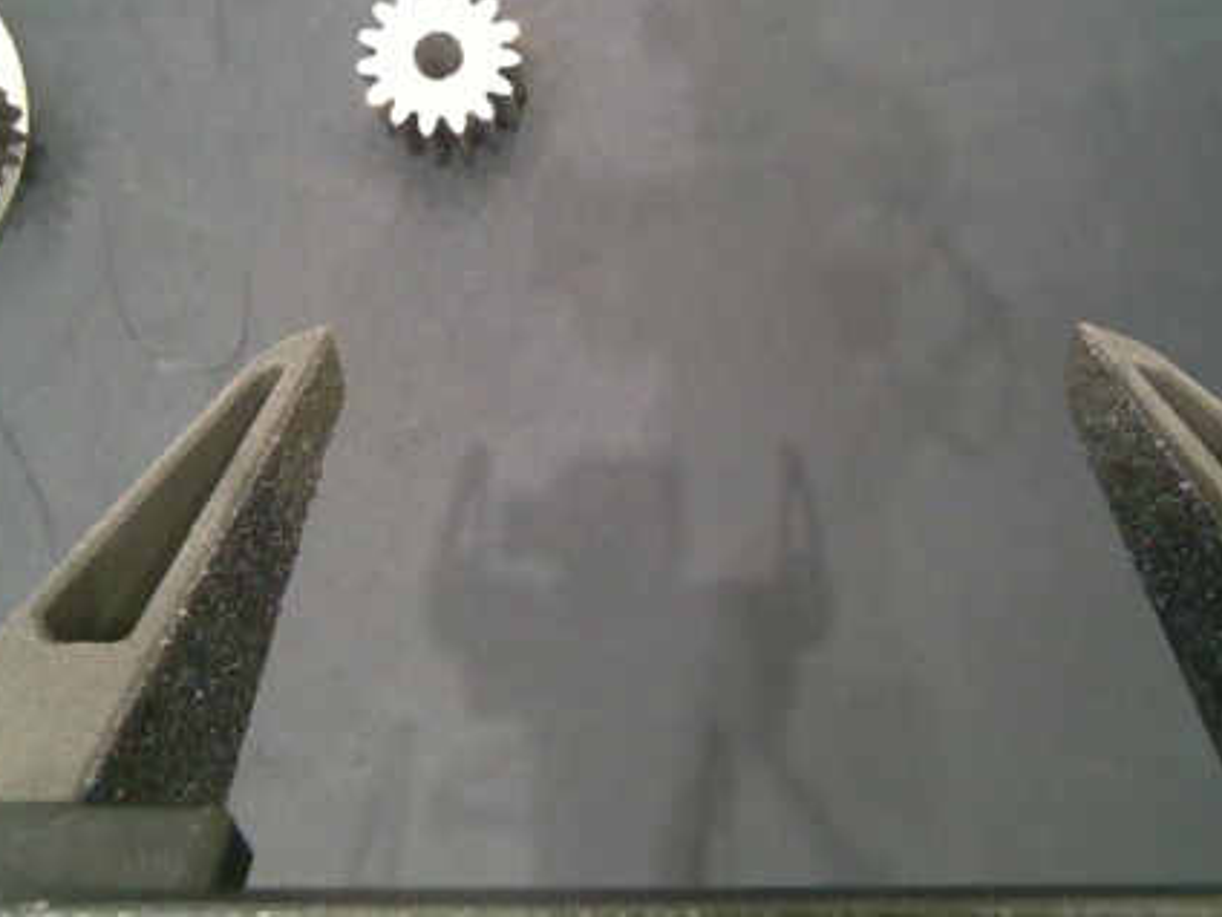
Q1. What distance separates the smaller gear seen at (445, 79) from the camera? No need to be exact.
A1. ~11 in

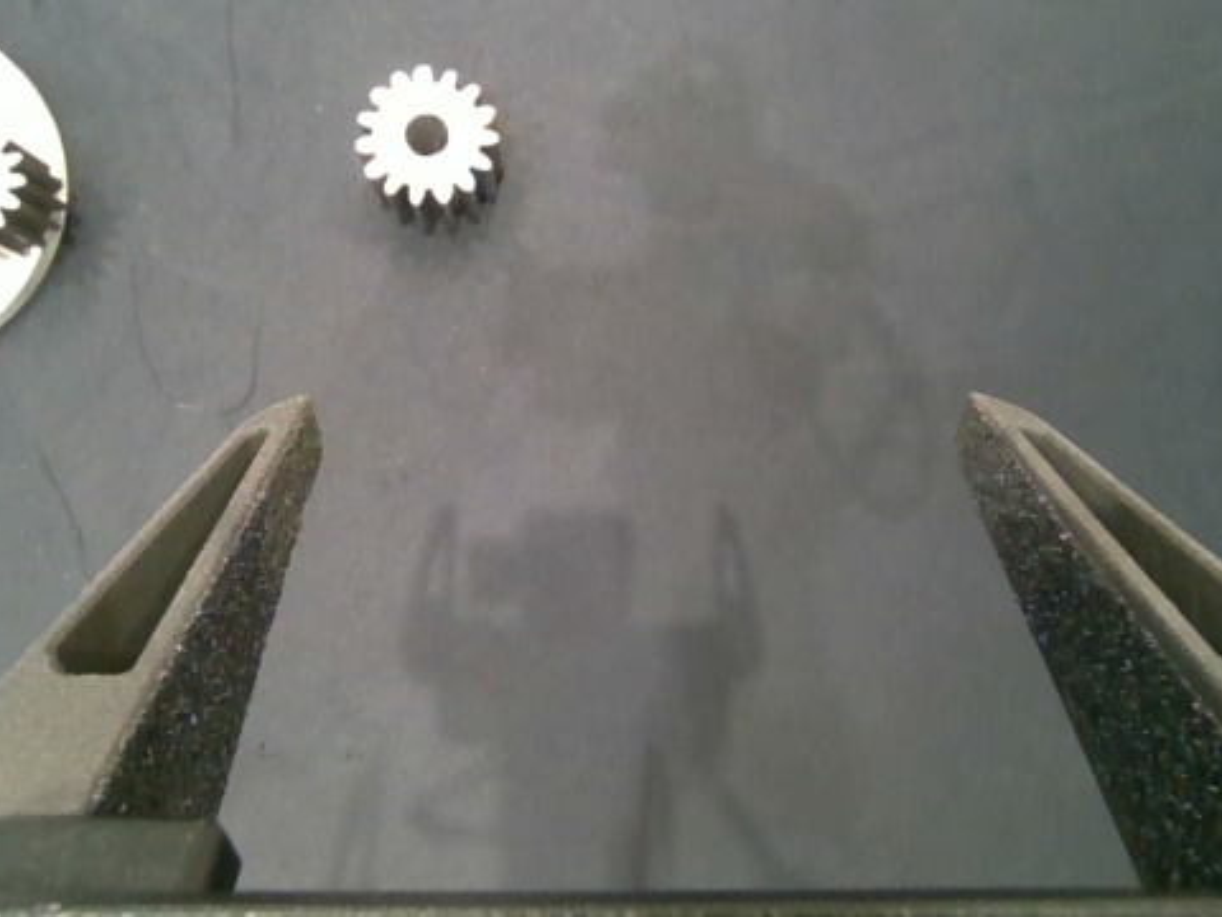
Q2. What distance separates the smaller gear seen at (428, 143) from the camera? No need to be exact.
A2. ~12 in

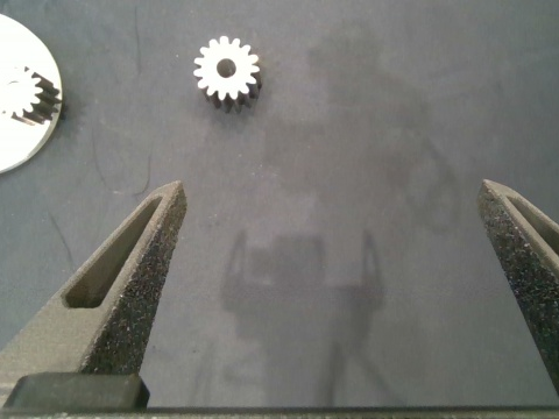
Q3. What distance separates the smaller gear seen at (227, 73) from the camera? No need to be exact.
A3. ~12 in

